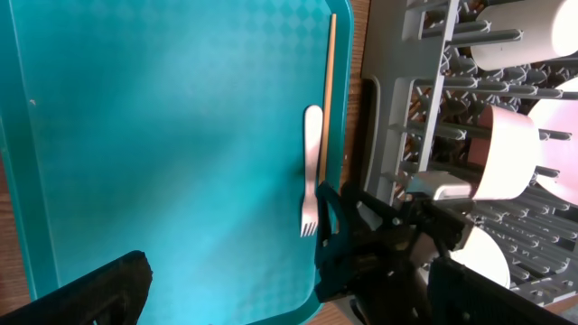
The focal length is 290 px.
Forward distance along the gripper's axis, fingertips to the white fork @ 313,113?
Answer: 9.6 inches
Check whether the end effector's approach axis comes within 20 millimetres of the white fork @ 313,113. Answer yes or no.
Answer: no
